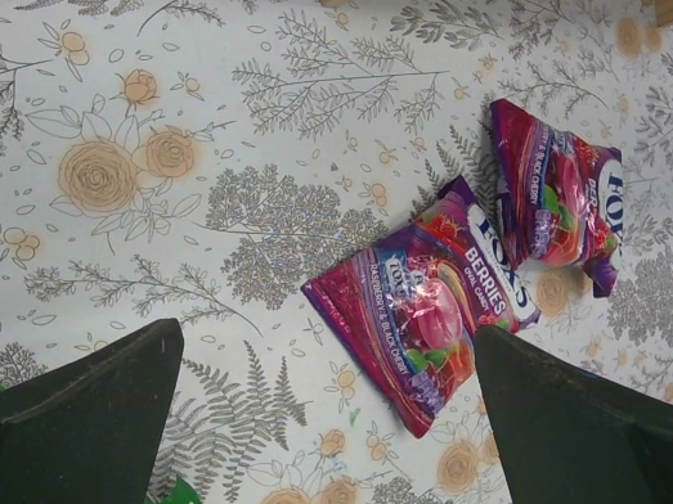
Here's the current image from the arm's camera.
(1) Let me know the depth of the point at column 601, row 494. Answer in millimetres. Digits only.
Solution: 79
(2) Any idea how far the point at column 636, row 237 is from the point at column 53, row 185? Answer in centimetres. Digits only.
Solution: 50.2
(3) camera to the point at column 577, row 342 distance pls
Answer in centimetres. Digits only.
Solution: 45.3
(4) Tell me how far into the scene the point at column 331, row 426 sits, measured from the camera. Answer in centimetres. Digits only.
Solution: 33.5
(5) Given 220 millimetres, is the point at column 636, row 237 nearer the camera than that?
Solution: No.
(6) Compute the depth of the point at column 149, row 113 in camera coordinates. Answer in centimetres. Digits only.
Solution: 28.6
